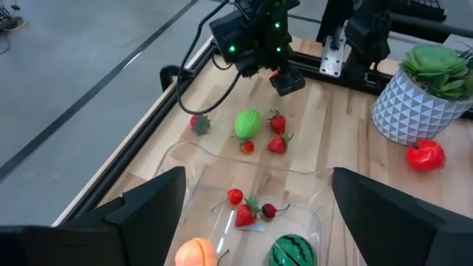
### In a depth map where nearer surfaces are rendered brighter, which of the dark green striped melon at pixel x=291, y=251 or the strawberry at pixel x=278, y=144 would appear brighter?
The dark green striped melon

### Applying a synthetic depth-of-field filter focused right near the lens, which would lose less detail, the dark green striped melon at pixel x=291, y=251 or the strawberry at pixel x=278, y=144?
The dark green striped melon

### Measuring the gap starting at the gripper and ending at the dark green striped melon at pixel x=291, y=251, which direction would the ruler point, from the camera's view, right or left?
Right

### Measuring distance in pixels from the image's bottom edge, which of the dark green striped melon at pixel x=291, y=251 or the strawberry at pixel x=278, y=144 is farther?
The strawberry

